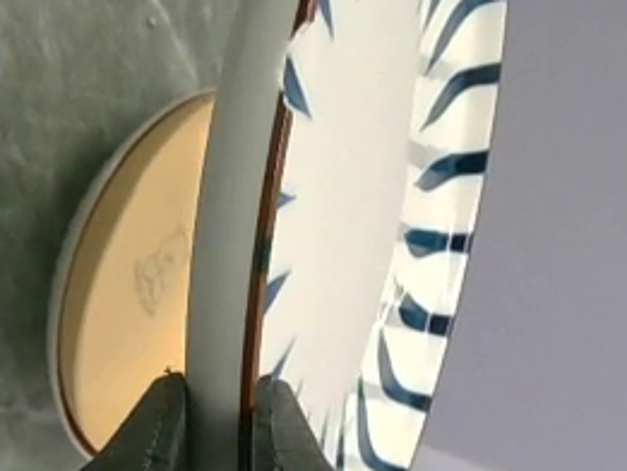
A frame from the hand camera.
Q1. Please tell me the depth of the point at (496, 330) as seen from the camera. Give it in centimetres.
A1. It's about 72.2 centimeters away.

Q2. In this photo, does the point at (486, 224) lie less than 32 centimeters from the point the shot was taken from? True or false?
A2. false

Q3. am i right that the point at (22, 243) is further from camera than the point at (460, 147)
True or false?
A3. true

